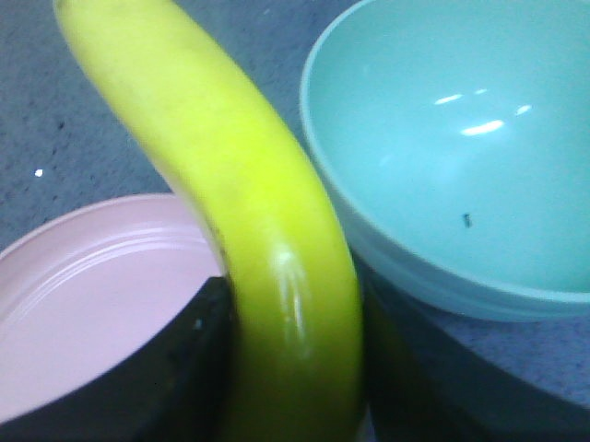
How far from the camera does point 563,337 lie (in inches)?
9.83

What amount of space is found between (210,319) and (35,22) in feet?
1.341

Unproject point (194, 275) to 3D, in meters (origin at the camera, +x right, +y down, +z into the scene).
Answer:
(-0.057, 0.041, 0.256)

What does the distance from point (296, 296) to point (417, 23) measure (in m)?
0.217

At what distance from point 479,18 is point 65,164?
0.902 feet

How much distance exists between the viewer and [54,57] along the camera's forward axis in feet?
1.205

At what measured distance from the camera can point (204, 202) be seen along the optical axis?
106mm

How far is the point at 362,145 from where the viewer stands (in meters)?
0.280

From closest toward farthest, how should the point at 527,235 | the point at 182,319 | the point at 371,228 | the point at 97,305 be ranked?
the point at 182,319 → the point at 371,228 → the point at 97,305 → the point at 527,235

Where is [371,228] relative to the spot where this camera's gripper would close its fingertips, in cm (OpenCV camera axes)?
(3.3, -2.2, 7.6)

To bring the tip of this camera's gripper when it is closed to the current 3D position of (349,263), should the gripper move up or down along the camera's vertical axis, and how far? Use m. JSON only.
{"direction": "up", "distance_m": 0.019}

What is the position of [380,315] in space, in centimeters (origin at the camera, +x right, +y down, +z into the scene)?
(1.8, 2.4, 9.6)

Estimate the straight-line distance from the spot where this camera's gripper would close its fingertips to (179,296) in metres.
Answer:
0.150

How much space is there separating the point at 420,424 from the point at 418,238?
0.667 ft

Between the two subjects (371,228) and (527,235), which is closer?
(371,228)

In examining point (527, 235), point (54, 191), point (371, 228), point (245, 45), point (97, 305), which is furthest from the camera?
point (245, 45)

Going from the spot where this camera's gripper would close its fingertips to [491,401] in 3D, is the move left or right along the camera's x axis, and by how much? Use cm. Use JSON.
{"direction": "right", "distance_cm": 2.7}

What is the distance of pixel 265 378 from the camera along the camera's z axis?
9.5 centimetres

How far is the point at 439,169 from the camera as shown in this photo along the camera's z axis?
295mm

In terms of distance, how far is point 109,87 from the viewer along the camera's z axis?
0.401 ft

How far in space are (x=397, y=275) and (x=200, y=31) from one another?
0.436ft

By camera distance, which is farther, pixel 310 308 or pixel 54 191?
pixel 54 191

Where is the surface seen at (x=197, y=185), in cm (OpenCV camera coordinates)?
(-2.3, -0.4, 10.7)

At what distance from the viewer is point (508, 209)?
27.8cm

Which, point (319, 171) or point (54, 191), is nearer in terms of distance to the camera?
point (319, 171)

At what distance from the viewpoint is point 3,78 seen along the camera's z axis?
35.1cm

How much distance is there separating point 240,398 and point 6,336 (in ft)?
0.642
